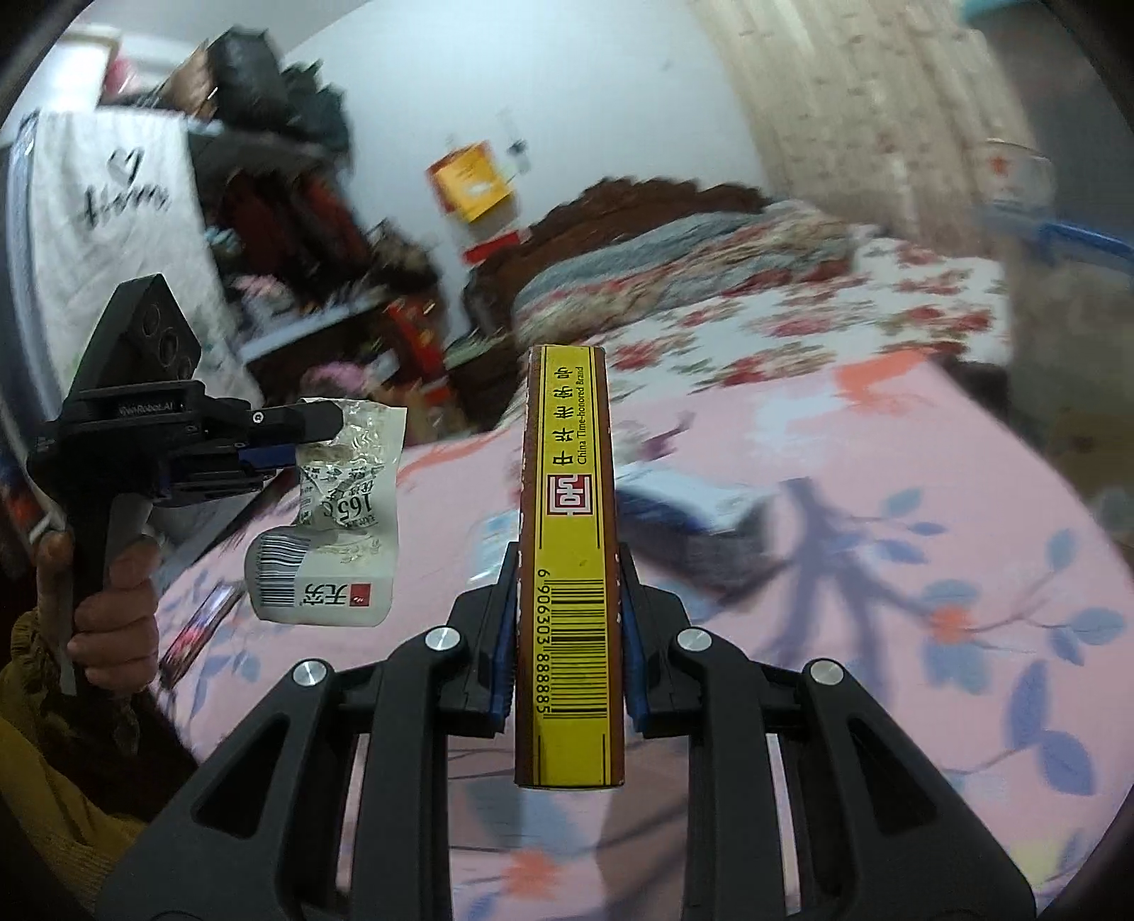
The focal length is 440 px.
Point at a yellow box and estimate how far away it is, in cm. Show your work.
Position in the image: (571, 567)
Edges: (519, 568), (619, 566)
Size in the image = √((619 − 519)² + (568 − 566)²) = 100 px
Physical size ≈ 2.3 cm
Depth = focal length × physical size / size in the image = 440 × 2.3 / 100 = 10.1 cm
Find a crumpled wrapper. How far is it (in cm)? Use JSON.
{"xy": [334, 539], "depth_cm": 16.0}
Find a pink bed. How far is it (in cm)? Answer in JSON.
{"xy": [922, 553], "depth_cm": 18.8}
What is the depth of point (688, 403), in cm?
51.5
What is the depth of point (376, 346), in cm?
205.0
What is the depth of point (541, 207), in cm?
210.3
